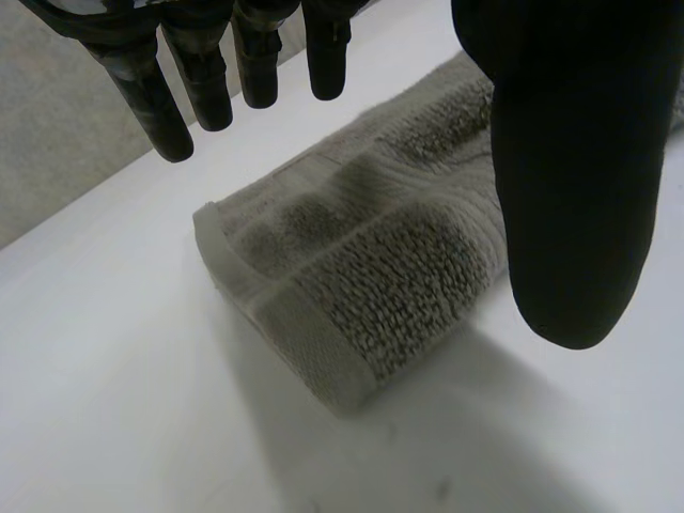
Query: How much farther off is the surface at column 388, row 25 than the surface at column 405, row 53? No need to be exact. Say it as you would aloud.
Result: Twelve centimetres
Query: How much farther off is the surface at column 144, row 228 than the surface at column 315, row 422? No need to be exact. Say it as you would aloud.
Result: Twenty-one centimetres
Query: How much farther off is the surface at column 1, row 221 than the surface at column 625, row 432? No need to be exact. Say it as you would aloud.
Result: Forty-three centimetres
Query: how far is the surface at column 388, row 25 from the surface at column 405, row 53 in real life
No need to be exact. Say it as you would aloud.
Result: Fifteen centimetres
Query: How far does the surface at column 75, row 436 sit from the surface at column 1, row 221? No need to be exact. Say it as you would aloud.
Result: Forty-eight centimetres
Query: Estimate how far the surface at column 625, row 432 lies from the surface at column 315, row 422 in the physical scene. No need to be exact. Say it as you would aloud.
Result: Nine centimetres
